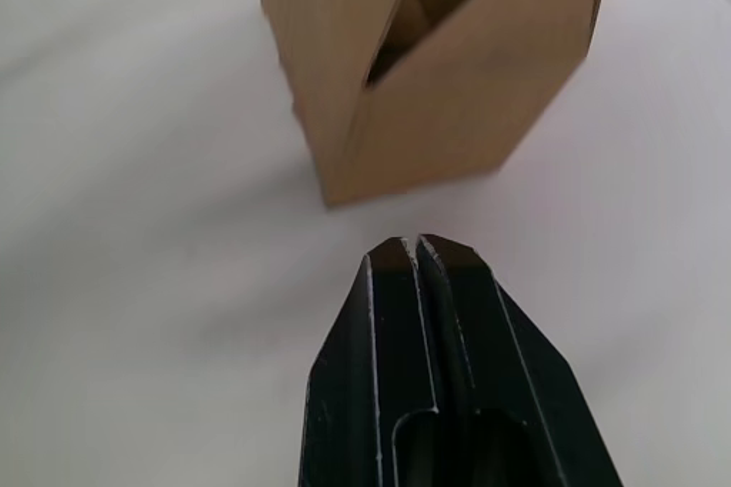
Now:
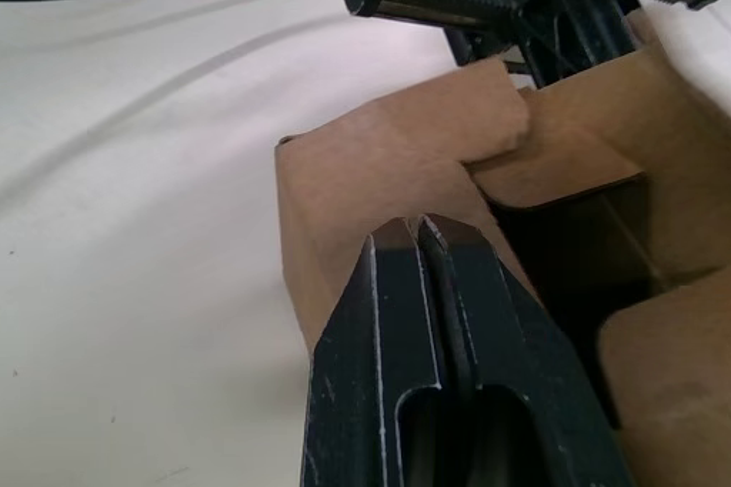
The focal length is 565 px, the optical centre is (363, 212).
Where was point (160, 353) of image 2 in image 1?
[153, 75]
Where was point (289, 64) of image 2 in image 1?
out of view
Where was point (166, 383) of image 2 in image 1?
[164, 92]
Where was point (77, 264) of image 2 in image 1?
[65, 26]
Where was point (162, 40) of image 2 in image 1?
out of view
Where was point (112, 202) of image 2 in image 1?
out of view
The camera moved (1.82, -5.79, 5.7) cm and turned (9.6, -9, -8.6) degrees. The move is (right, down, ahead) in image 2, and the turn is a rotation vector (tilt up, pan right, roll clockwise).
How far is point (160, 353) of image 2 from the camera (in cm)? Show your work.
In image 1: (153, 75)
Lens distortion: small
With the camera's turn undone = (153, 75) rotated by (-9.6, 9, 8.6) degrees = (268, 154)
Shift in y = 154 - 353 = -199 px
Pixels from centre = 154 - 212 = -58 px
Depth = (focal length · move down - pixels from centre · move ahead) / shift = (565 · (-5.79) - (-58) · 5.7) / (-199) = (-3271.35 - (-330.6)) / (-199) = -2940.75 / (-199) = 14.8 cm
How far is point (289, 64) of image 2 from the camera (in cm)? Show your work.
In image 1: out of view, so can't triangulate
Depth ≈ 20.1 cm
